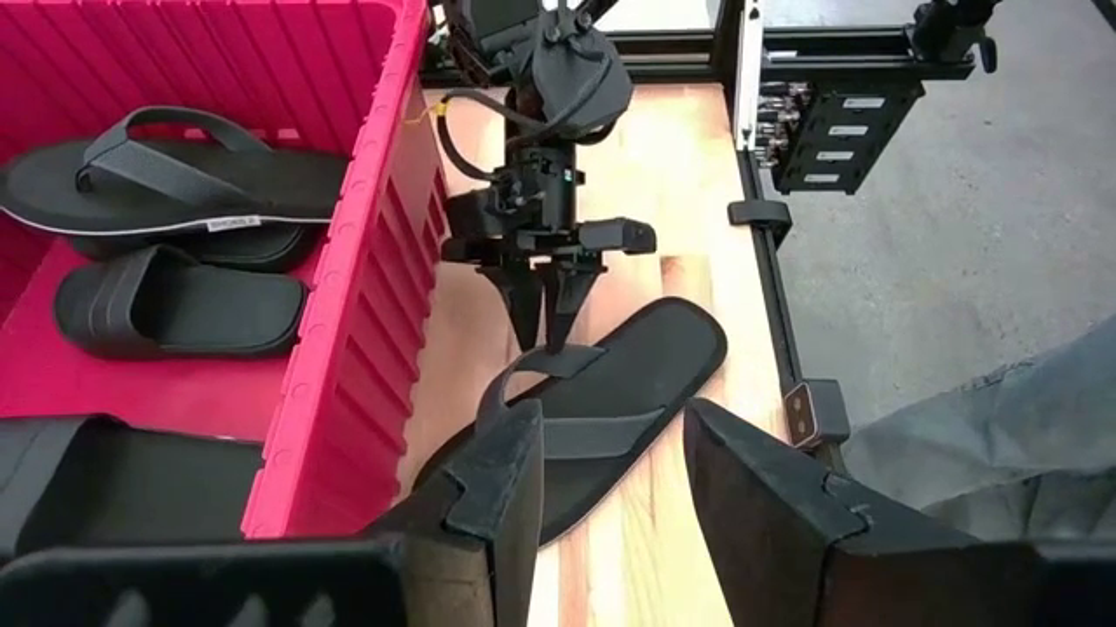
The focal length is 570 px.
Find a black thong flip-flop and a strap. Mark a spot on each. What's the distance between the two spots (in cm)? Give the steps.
Black thong flip-flop: at (618, 389), depth ≈ 45.4 cm
Strap: at (117, 155), depth ≈ 44.6 cm
Offset in the image plane ≈ 44.1 cm
Depth offset = 45.4 - 44.6 = 0.8 cm
Distance = sqrt(offset in the image plane^2 + depth offset^2) = sqrt(44.1^2 + 0.8^2) = 44.1 cm
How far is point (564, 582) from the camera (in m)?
0.40
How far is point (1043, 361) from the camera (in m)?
0.85
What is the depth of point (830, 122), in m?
0.70
